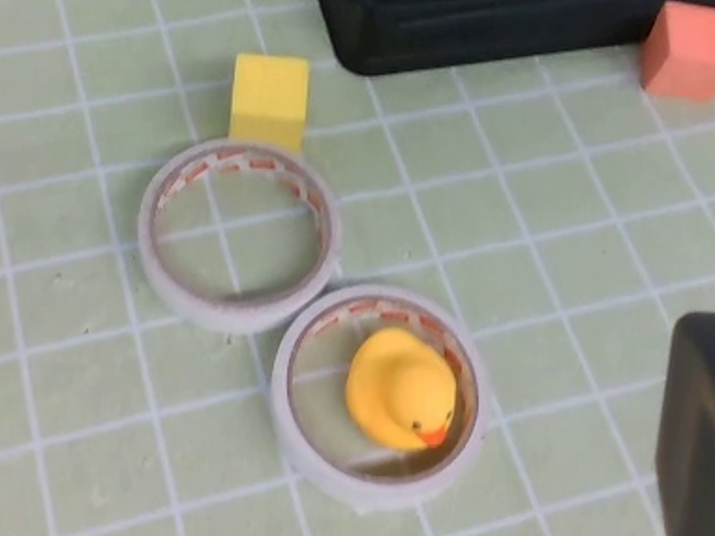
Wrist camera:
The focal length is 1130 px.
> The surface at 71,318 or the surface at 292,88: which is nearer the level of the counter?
the surface at 71,318
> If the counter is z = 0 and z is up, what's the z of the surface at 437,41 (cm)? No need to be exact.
~2 centimetres
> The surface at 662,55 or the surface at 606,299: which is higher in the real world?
the surface at 662,55
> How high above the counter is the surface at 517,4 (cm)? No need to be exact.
~4 centimetres
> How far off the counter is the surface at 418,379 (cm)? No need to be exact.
~4 centimetres
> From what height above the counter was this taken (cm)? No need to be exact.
~47 centimetres
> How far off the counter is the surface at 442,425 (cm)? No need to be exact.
~3 centimetres
